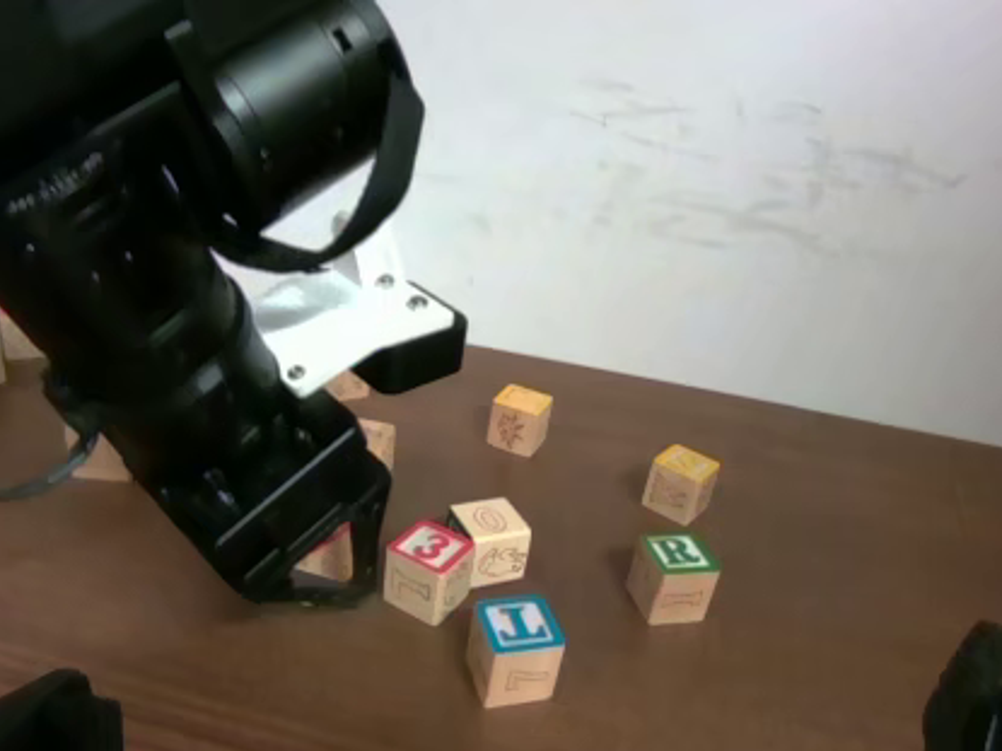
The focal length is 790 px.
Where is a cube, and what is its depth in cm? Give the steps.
Pixel: (517, 643)
Edges: (510, 597), (521, 700)
Span in the image = sqrt((521 - 510)^2 + (700 - 597)^2) = 104 px
Real span: about 4.1 cm
Distance = focal length * real span / span in the image = 790 * 4.1 / 104 = 31.1 cm
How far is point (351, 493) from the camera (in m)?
0.284
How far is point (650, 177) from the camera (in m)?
0.554
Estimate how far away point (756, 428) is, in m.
0.579
